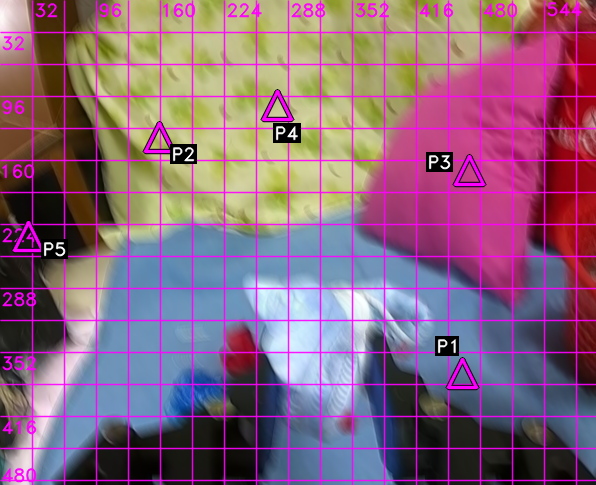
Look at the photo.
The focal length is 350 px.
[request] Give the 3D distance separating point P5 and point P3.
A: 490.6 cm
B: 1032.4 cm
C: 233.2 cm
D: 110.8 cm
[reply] D
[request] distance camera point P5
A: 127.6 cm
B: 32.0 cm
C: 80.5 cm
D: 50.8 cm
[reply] C
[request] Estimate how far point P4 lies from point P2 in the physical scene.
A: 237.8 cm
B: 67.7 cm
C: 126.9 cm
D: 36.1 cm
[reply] D
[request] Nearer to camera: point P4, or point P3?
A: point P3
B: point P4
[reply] A
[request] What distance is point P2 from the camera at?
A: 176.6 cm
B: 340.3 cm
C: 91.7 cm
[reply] C
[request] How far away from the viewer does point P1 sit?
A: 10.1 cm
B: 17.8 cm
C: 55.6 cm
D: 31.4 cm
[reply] D
